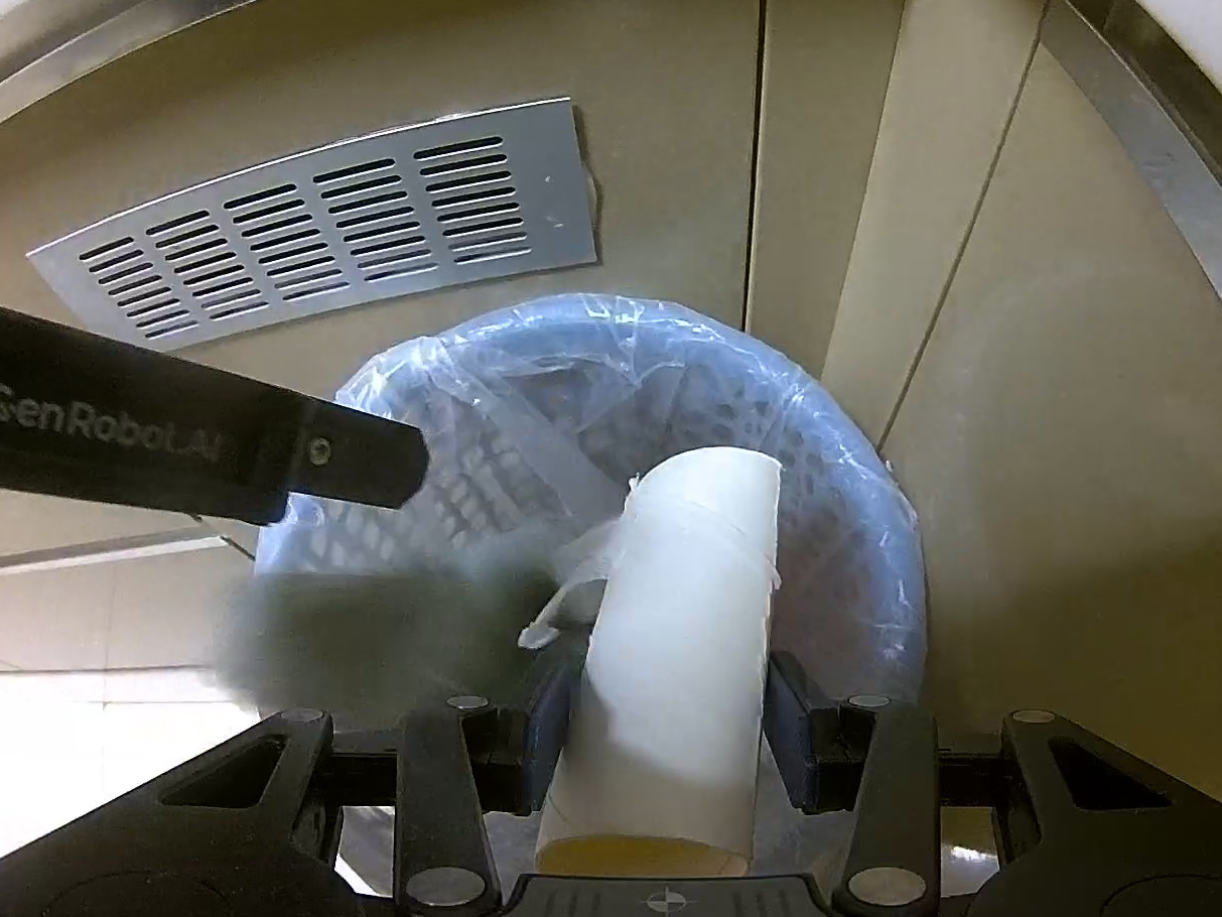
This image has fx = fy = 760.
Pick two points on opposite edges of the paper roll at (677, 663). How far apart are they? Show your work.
Physical span ≈ 3.0 cm
Endpoints: (589, 655), (762, 671)
Span in pixels = √((762 − 589)² + (671 − 655)²) = 174 px
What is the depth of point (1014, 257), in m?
0.162
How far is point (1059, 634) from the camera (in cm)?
16.4
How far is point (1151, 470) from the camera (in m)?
0.120
